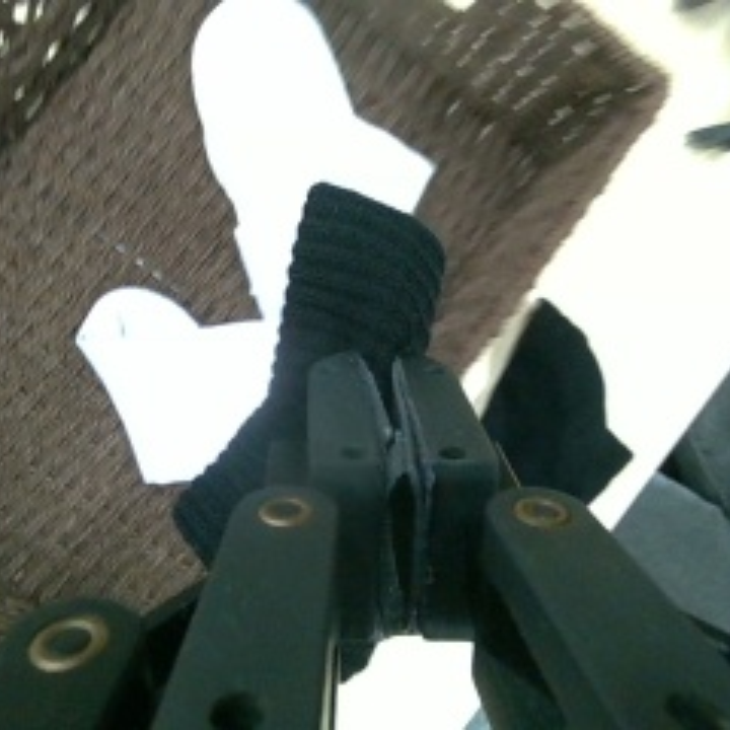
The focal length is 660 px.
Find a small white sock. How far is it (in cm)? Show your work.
Pixel: (180, 372)
Edge pixels: (140, 473), (185, 312)
Size in pixels = √((185 − 140)² + (473 − 312)²) = 167 px
Physical size ≈ 9.3 cm
Distance from the camera = focal length × physical size / size in pixels = 660 × 9.3 / 167 = 36.8 cm
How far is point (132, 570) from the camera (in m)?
0.37
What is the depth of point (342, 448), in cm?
8.2
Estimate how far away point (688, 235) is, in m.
0.41
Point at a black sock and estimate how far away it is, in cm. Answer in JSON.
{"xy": [342, 326], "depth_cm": 12.8}
